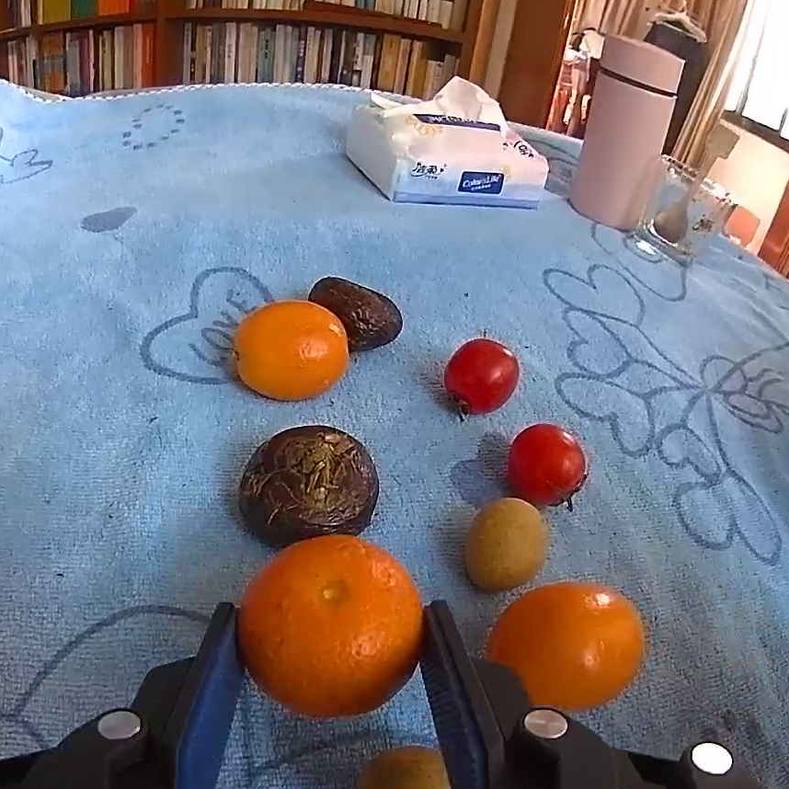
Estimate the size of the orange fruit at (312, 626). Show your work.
Physical size ≈ 3.7 cm
Edge pixels: (237, 626), (421, 626)
Size in pixels = 421 - 237 = 184 px
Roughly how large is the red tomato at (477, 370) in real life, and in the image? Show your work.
Physical size ≈ 2.7 cm
Edge pixels: (462, 345), (500, 405)
Size in pixels = √((500 - 462)² + (405 - 345)²) = 71 px
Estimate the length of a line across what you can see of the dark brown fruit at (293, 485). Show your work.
Physical size ≈ 4.1 cm
Edge pixels: (238, 495), (376, 472)
Size in pixels = √((376 - 238)² + (495 - 472)²) = 140 px
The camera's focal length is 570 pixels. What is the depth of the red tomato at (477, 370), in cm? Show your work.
Depth = focal length × physical size / size in pixels = 570 × 2.7 / 71 = 21.7 cm
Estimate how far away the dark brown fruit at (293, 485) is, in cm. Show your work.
Depth = focal length × physical size / size in pixels = 570 × 4.1 / 140 = 16.7 cm
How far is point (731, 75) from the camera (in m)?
2.552
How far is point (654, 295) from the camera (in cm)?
30.8
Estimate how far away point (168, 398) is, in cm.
19.7
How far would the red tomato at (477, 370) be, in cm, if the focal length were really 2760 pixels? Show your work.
Depth = focal length × physical size / size in pixels = 2760 × 2.7 / 71 = 105.0 cm
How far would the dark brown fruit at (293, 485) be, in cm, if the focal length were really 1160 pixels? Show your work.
Depth = focal length × physical size / size in pixels = 1160 × 4.1 / 140 = 34.0 cm
